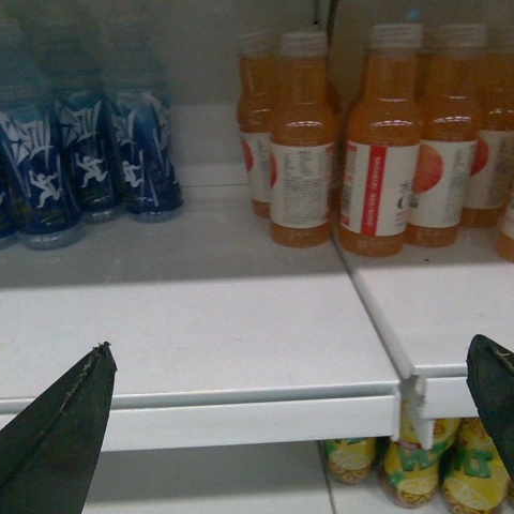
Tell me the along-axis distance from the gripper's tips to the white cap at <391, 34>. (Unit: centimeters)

30.8

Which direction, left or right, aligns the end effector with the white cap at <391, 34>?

right

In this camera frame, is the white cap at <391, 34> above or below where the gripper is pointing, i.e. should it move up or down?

up

